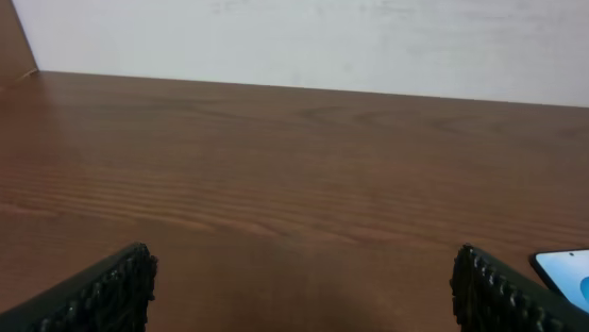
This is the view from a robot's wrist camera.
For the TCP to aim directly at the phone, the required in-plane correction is 23 cm right and 15 cm down.
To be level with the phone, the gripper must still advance 14 cm.
